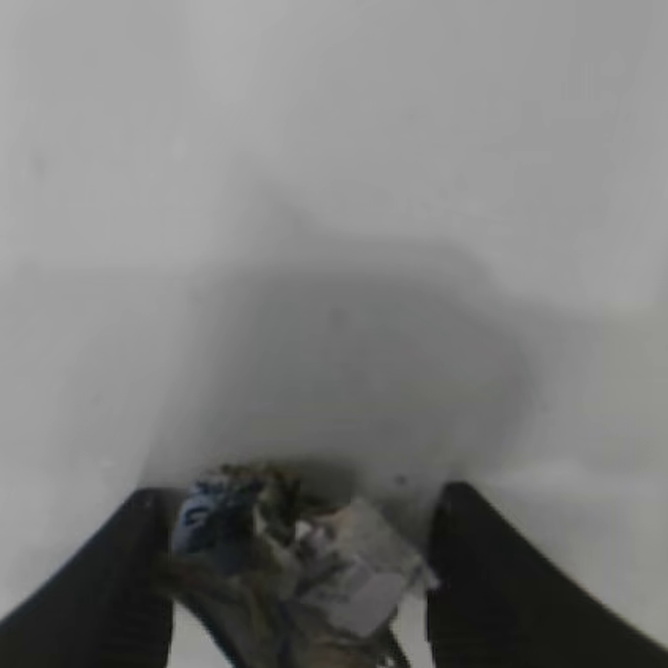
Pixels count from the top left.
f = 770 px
1. Robot, how far are your fingertips from the paper scrap at 293,590 (cm)?
It measures 2.3 cm.
